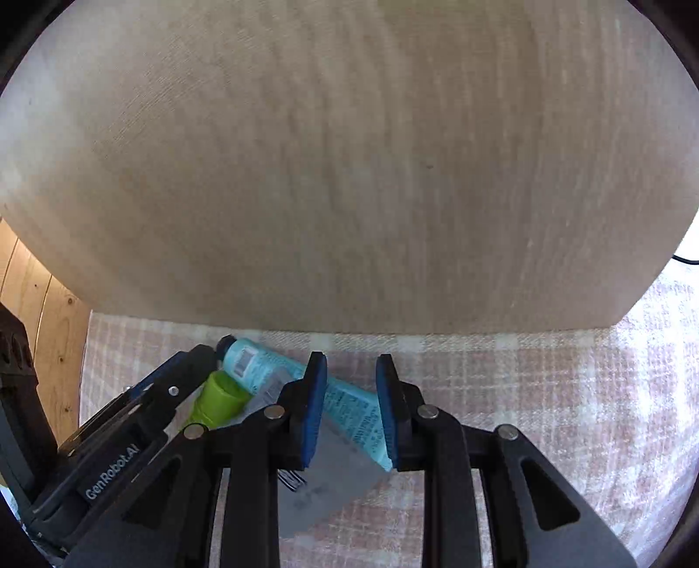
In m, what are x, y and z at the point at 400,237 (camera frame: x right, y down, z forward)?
(0.018, -0.020, 0.095)

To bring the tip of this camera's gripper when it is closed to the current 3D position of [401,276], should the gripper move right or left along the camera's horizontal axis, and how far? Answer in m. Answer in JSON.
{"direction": "right", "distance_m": 0.020}

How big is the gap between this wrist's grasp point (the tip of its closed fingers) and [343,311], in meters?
0.028

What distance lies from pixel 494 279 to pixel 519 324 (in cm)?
3.8

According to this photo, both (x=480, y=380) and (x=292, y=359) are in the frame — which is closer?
(x=480, y=380)

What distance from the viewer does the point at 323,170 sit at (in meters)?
0.076

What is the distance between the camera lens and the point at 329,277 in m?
0.117

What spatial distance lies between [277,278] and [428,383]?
0.089 meters

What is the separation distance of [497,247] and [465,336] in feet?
0.177

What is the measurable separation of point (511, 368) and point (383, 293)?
0.247 feet

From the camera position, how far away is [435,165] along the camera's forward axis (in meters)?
0.069

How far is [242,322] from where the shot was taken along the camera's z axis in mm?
166

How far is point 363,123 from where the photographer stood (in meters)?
0.062

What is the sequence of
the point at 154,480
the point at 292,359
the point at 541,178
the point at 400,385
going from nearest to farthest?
the point at 154,480 < the point at 541,178 < the point at 400,385 < the point at 292,359

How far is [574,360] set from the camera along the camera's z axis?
0.330 ft

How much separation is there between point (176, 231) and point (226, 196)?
0.041 meters

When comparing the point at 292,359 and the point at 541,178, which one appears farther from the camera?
the point at 292,359

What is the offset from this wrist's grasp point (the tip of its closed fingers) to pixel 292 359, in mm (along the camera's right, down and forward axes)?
(-33, 1, 15)

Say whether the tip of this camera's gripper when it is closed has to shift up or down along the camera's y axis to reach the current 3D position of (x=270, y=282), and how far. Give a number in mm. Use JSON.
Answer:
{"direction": "up", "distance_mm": 41}

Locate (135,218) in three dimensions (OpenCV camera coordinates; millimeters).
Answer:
(-111, -38, 104)

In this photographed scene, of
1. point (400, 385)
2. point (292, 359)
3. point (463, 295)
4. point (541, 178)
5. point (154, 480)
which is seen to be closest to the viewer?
point (154, 480)

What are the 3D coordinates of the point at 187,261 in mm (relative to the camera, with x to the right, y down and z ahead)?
(-87, -16, 125)

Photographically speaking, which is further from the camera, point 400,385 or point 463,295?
point 463,295

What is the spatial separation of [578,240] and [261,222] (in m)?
0.126

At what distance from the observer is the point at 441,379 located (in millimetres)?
122

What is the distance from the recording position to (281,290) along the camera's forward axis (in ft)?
0.430

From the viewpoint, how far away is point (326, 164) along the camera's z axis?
7.5cm
